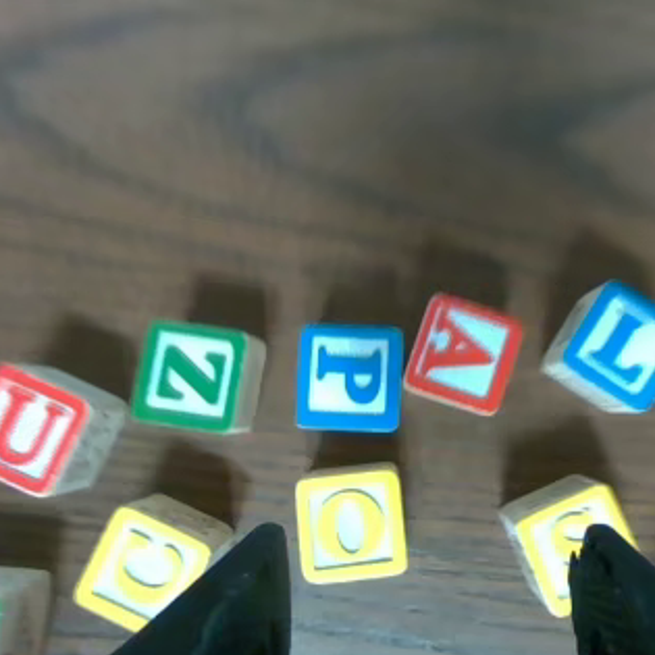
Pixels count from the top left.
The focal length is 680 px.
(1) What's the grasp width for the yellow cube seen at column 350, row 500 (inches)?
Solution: 1.2 inches.
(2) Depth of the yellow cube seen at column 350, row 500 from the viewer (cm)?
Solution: 19.5 centimeters.
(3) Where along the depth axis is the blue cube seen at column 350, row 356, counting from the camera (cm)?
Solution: 20.0 centimeters.
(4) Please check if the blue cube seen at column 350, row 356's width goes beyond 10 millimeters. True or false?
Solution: True.
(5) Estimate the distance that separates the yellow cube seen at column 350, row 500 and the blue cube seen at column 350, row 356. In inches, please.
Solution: 1.6 inches.
